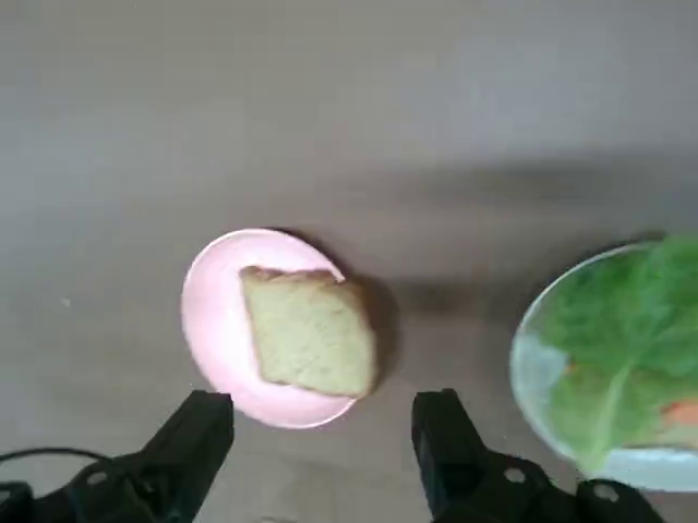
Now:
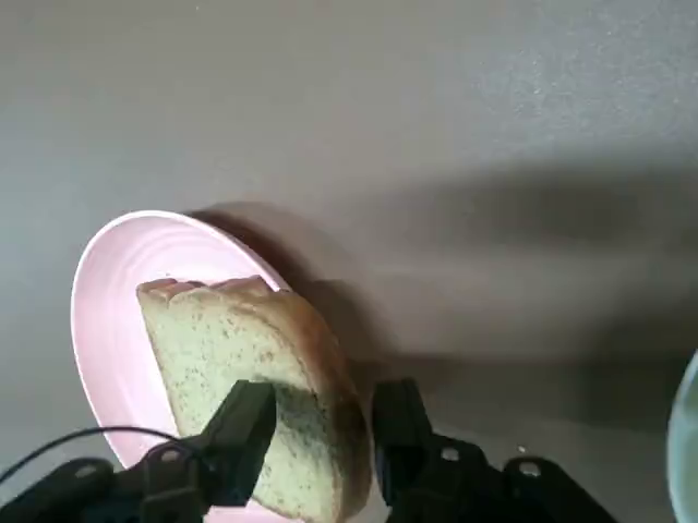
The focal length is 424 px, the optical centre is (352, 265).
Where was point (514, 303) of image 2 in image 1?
[455, 292]
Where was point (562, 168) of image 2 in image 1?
[480, 234]
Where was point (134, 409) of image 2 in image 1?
[217, 344]
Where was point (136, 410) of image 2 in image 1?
[219, 344]
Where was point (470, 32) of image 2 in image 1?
[446, 168]
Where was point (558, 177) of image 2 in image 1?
[478, 238]
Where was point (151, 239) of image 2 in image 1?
[251, 242]
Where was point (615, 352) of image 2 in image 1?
[496, 316]
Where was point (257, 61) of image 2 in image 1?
[332, 154]
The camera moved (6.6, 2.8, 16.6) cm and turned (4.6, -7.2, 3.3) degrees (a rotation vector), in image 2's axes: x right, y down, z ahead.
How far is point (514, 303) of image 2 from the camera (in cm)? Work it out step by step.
In image 1: (455, 292)
Lens distortion: small
Corrected for the turn = (455, 292) rotated by (-4.6, 7.2, -3.3) degrees = (517, 320)
Disparity in y = 320 - 303 = 17 px
Pixels from centre = 320 - 265 = 55 px
Depth = (focal length * move down - pixels from centre * move ahead) / disparity = (424 * 2.8 - 55 * 16.6) / 17 = (1187.2 - 913) / 17 = 274.2 / 17 = 16.1 cm
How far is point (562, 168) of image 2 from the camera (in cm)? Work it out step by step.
In image 1: (480, 234)
Lens distortion: small
Corrected for the turn = (480, 234) rotated by (-4.6, 7.2, -3.3) degrees = (539, 258)
Disparity in y = 258 - 168 = 90 px
Pixels from centre = 258 - 265 = -7 px
Depth = (focal length * move down - pixels from centre * move ahead) / disparity = (424 * 2.8 - (-7) * 16.6) / 90 = (1187.2 - (-116.2)) / 90 = 1303.4 / 90 = 14.5 cm
